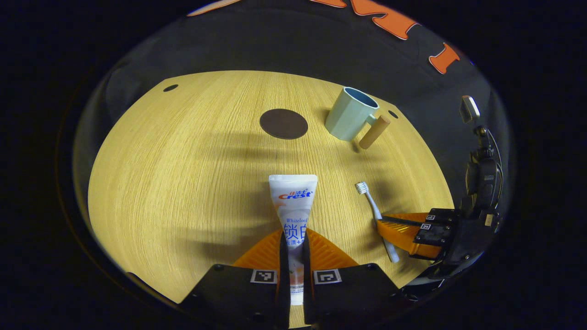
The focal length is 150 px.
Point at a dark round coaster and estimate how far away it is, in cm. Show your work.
Location: (283, 123)
Opposite edges: (259, 120), (308, 127)
Size in the image = √((308 - 259)² + (127 - 120)²) = 49 px
True size ≈ 9.3 cm
Distance = focal length · true size / size in the image = 150 · 9.3 / 49 = 28.5 cm
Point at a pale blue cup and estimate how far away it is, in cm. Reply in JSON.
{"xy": [349, 113], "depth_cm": 22.9}
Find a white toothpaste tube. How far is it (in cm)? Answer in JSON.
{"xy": [293, 201], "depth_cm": 12.8}
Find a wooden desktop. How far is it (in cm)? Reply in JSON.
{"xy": [183, 174], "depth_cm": 16.9}
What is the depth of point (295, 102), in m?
0.316
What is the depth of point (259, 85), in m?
0.324
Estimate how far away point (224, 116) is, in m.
0.243
